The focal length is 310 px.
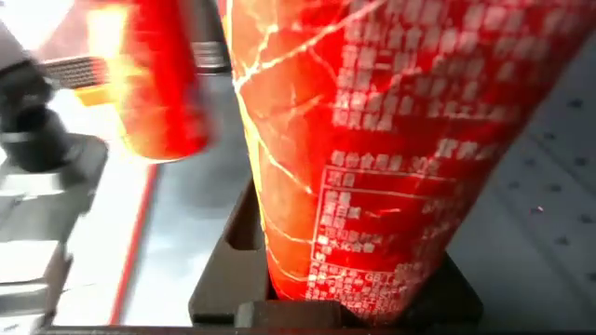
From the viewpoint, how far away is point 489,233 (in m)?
0.25

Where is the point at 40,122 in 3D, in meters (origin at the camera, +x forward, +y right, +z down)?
(0.429, -0.363, -0.063)

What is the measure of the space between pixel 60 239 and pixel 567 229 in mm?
544

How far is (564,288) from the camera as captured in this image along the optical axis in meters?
0.20

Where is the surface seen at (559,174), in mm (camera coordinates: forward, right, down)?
(204, 178, 5)

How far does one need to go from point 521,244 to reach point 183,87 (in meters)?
0.27

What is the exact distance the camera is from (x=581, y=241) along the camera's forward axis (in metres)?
0.19

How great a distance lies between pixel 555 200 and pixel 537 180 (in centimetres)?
1.9

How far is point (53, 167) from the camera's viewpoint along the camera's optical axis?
45.8cm

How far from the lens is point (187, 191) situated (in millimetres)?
282

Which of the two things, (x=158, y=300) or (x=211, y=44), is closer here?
(x=158, y=300)

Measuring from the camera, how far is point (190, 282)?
220mm

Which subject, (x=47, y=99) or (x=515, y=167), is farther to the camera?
(x=47, y=99)

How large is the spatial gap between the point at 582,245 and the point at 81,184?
0.60 m

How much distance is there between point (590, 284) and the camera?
0.632 ft

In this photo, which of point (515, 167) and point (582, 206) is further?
point (515, 167)

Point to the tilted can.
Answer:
(153,84)

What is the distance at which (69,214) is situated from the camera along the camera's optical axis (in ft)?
1.43
